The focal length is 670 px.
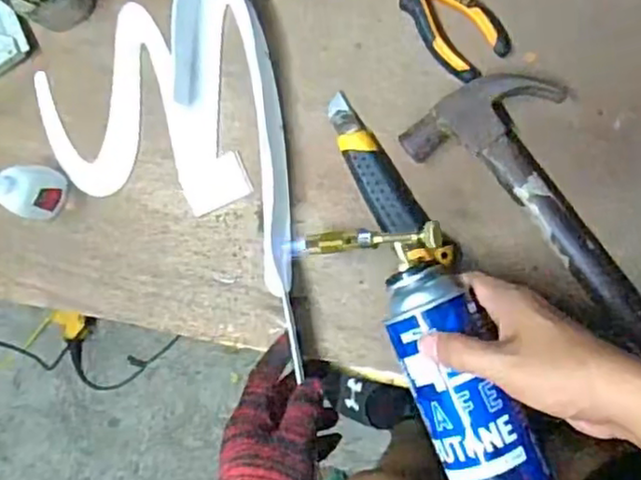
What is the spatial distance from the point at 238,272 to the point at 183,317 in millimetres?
62

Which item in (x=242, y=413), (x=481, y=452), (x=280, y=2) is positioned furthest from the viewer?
(x=280, y=2)

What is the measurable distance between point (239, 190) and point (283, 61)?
0.383ft

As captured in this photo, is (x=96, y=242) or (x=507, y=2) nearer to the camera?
(x=507, y=2)

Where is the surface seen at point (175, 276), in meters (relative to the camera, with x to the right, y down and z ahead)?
(-0.124, 0.031, 0.581)

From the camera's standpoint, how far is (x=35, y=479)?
142.3 cm

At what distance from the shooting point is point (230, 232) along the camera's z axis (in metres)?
0.569

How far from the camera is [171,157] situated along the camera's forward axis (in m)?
0.588

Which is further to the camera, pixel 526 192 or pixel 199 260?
pixel 199 260

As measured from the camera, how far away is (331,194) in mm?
558

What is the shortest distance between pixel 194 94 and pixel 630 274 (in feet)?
1.263

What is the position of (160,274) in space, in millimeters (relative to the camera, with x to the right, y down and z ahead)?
(-137, 29, 582)

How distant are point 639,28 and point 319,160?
276 mm

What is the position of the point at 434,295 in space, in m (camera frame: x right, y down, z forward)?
(0.079, 0.039, 0.466)

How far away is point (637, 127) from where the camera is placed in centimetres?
51.4

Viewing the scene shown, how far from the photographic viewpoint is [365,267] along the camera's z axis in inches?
21.61

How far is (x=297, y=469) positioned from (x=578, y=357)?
0.195 meters

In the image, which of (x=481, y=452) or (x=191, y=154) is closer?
(x=481, y=452)

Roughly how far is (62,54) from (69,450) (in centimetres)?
104.6

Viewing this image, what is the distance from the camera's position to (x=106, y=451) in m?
1.399

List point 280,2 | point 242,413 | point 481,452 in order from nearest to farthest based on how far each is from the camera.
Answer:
point 481,452 → point 242,413 → point 280,2

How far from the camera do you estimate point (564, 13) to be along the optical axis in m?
0.524

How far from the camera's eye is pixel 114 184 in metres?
0.591
